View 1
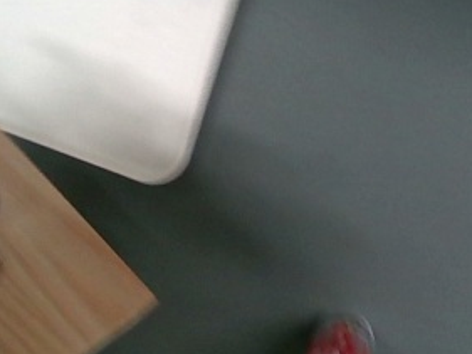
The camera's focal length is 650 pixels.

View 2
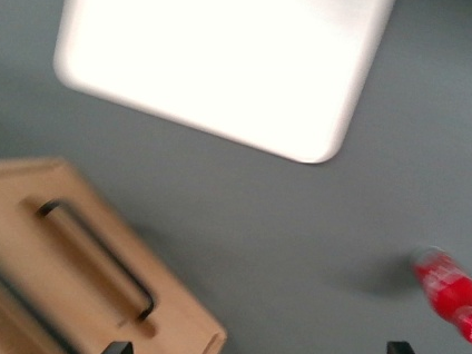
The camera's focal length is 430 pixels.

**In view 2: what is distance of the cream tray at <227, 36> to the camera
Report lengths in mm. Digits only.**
556

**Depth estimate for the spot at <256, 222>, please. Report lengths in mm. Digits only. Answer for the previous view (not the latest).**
554

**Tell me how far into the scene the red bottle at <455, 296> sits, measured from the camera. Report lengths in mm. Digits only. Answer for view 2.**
414

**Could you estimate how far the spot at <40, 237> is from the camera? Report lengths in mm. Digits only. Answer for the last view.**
466

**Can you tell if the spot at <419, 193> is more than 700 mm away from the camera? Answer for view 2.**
No.

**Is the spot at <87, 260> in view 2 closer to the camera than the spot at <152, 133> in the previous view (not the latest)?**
Yes.

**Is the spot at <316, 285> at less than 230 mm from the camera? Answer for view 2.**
No.

